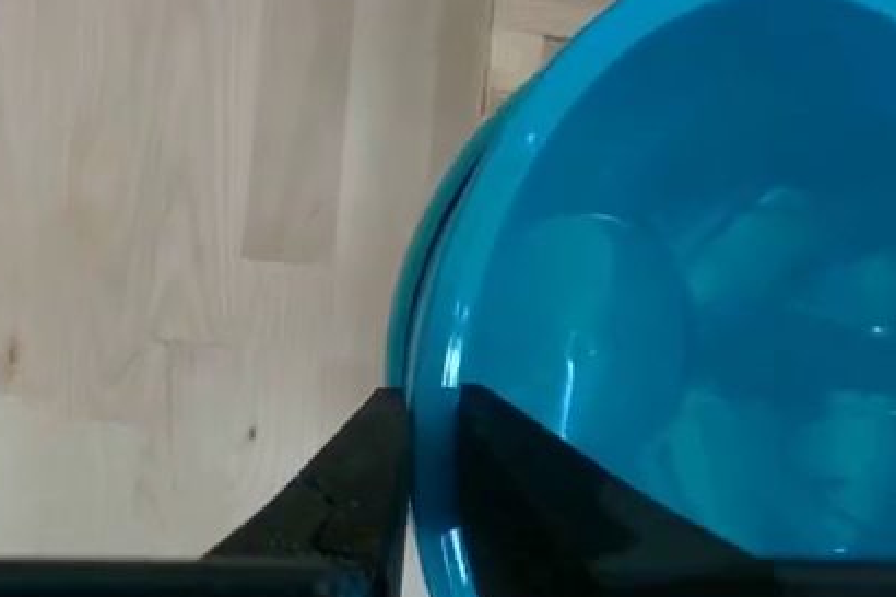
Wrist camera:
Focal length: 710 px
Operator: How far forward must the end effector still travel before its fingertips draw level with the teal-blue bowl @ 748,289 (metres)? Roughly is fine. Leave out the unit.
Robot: 0.06
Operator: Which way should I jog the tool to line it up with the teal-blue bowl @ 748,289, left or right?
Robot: right
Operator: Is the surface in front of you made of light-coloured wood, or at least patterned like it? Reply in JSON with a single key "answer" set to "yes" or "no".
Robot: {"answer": "yes"}
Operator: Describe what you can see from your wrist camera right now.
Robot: A glossy blue bowl fills the right side of the view, with the edge of a similar teal one showing just behind its rim. They are on a light wooden surface with visible grain and a few dark knots. My dark gripper fingers are at the bottom, on either side of the bowl's rim.
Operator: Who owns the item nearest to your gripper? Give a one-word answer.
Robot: Unknown
